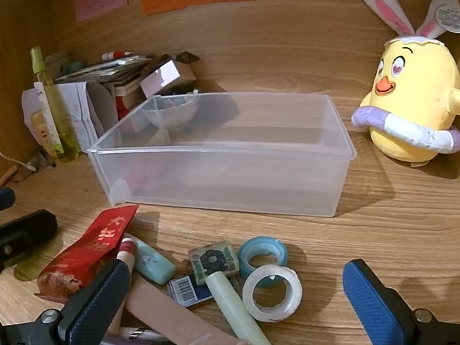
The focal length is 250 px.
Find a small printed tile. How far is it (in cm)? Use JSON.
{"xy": [215, 261], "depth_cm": 18.7}
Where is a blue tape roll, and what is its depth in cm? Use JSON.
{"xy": [261, 249], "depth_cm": 20.5}
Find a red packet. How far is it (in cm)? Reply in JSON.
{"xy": [92, 246], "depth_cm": 19.7}
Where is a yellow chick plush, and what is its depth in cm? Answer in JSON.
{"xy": [416, 96], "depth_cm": 22.0}
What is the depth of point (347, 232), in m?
0.219
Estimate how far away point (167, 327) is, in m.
0.144
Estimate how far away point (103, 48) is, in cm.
41.3
